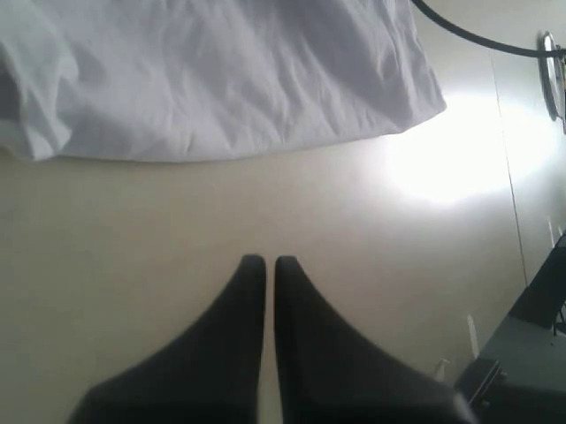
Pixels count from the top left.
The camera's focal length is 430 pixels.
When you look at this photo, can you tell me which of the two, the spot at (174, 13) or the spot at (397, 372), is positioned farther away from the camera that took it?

the spot at (174, 13)

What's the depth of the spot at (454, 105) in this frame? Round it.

0.60 m

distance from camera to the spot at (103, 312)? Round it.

0.20 m

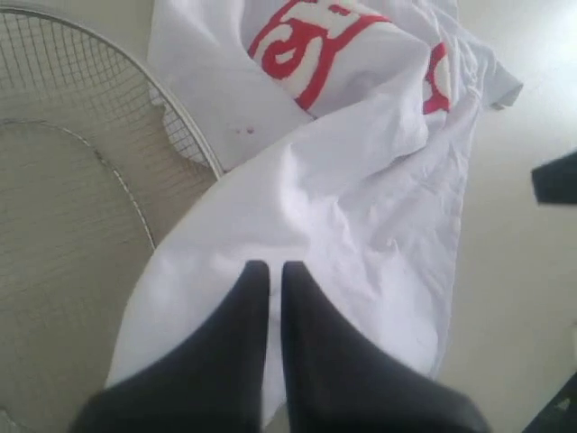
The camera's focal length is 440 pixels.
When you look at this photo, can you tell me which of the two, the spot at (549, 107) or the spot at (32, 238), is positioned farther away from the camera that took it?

the spot at (549, 107)

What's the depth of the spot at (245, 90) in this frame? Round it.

0.32 m

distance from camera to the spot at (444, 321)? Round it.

0.42 m

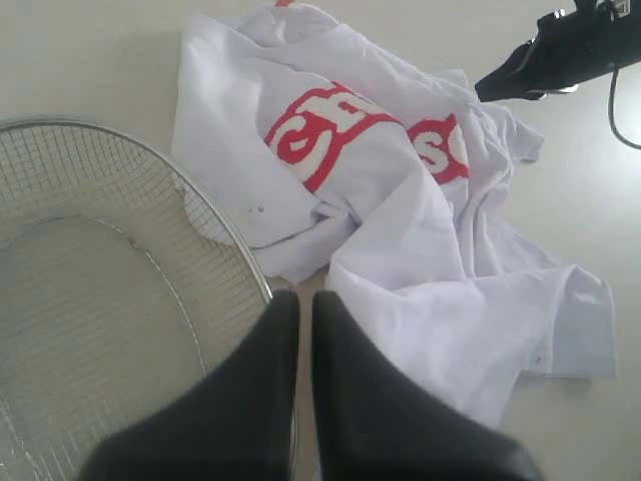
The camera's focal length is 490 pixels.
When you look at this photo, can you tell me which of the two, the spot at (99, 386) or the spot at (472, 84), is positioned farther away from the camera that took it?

the spot at (472, 84)

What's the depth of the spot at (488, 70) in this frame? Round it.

0.61 m

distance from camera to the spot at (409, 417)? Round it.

0.06 m

